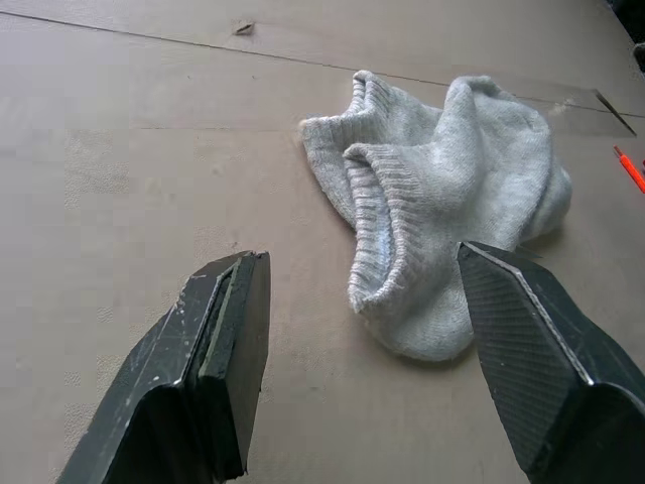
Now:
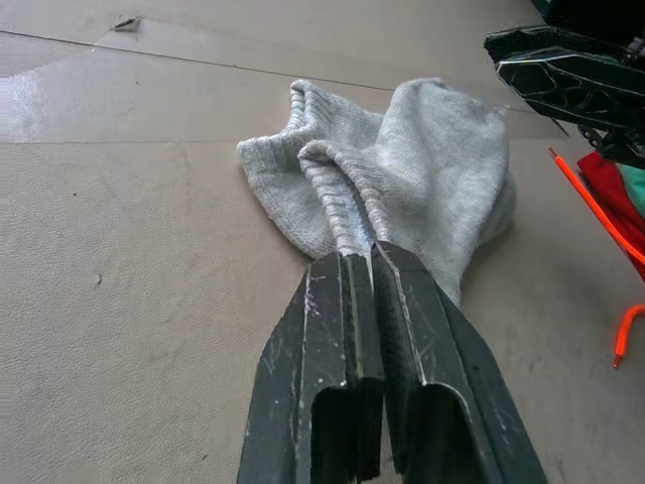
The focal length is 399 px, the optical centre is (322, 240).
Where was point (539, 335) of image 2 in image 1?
hidden
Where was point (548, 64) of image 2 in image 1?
moved
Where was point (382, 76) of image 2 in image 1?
[455, 72]
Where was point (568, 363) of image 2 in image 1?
hidden
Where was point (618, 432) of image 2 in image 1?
out of view
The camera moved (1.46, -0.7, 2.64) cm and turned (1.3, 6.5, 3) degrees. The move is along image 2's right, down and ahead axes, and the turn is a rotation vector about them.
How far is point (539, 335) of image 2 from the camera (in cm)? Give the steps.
Match in image 1: hidden, so can't triangulate
Depth ≈ 19.8 cm
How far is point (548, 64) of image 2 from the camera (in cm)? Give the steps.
Match in image 1: it moved, so can't triangulate
Depth ≈ 16.5 cm
